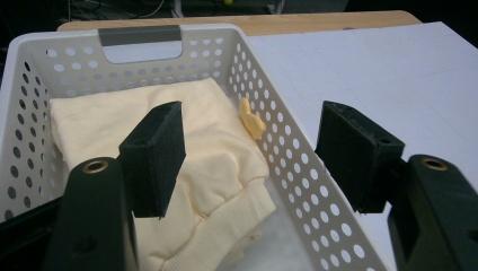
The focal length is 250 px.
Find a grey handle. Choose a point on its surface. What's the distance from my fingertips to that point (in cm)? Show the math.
Where the fingertips would meet: pixel (250, 125), depth ~ 10.8 cm
Grey handle: pixel (125, 36), depth ~ 23.7 cm
Forward = object depth - fingertip depth = 23.7 - 10.8 = 12.9 cm
Right of the fingertips ~ -11.6 cm
Down from the fingertips ~ -9.2 cm
Total distance = sqrt(forward**2 + right**2 + down**2) = sqrt(12.9**2 + (-11.6)**2 + (-9.2)**2) = 19.6 cm
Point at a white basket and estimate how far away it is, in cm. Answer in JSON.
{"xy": [59, 64], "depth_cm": 23.2}
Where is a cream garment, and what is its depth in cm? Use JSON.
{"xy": [221, 204], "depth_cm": 18.0}
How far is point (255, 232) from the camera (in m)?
0.19
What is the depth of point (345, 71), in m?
0.40
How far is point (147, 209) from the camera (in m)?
0.08
